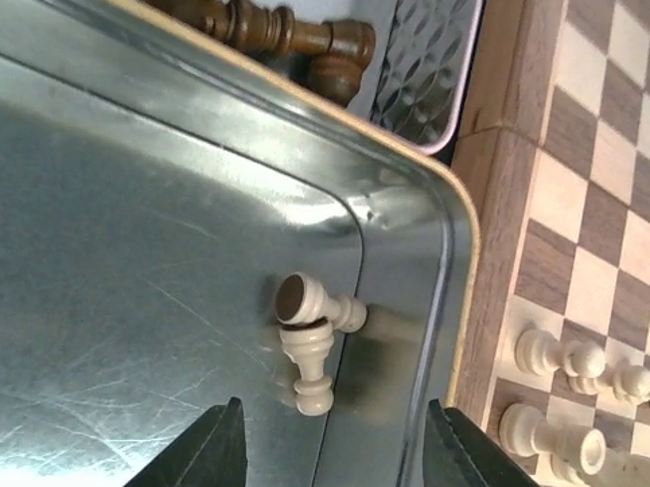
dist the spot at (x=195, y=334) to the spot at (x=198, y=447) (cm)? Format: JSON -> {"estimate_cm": 8.1}
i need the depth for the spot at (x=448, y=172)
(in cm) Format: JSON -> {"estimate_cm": 13.0}
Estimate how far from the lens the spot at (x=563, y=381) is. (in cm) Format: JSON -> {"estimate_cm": 19.9}
